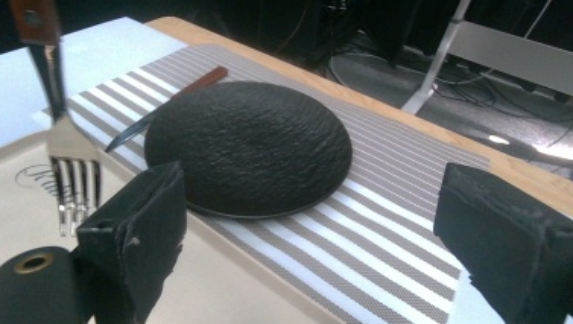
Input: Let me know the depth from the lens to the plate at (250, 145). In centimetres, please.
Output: 35.1
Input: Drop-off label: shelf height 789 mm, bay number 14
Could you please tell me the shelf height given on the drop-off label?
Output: 789 mm
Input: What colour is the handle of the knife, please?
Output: The knife's handle is brown.
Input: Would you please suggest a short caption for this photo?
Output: Table setting on a striped placemat
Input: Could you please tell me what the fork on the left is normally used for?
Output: Picking up and eating food
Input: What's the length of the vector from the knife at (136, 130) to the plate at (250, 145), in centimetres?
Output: 12.8
